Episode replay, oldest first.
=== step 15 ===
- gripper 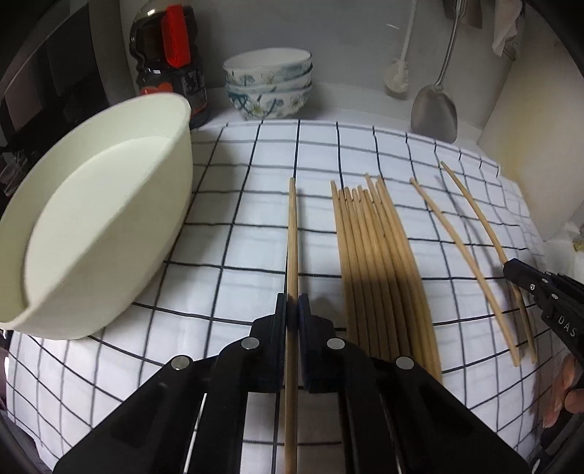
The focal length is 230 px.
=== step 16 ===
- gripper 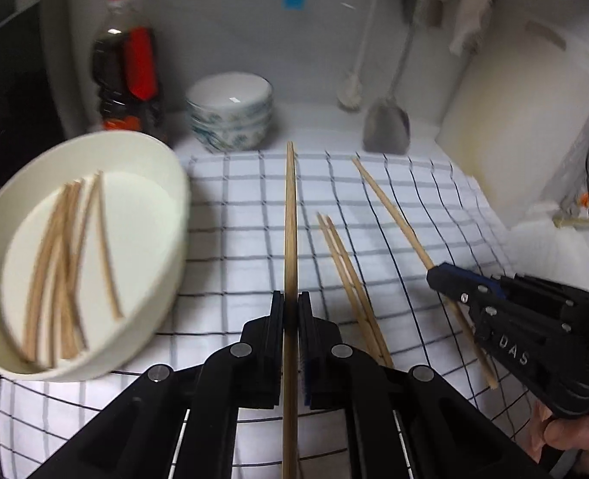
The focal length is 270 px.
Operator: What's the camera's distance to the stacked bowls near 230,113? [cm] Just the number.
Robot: 28.7
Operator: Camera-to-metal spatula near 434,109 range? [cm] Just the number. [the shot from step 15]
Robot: 23.4
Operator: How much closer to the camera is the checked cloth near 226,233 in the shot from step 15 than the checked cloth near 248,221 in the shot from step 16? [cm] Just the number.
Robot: 12.1
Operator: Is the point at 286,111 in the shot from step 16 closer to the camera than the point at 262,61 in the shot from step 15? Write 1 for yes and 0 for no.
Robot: 0
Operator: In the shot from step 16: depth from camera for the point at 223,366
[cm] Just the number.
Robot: 7.0
